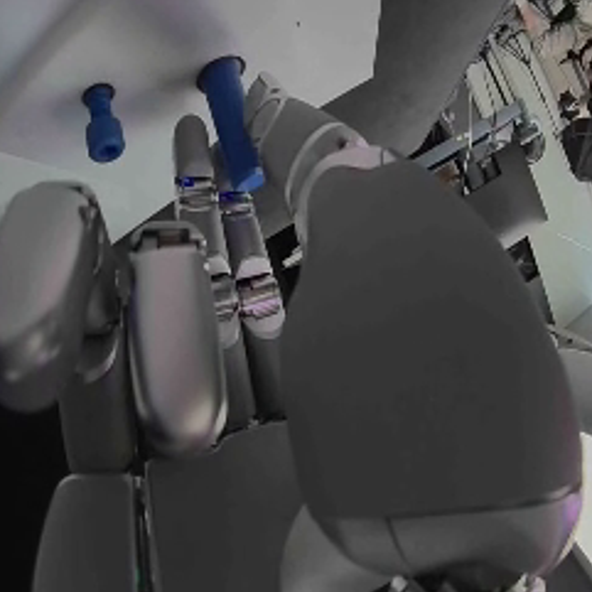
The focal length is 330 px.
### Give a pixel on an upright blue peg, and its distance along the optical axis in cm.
x=229, y=119, 11.6 centimeters

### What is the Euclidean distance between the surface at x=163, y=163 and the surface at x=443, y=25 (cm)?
21.0

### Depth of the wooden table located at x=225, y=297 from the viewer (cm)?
wooden table not visible

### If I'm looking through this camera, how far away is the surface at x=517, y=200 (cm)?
124.5

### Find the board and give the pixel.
x=153, y=28

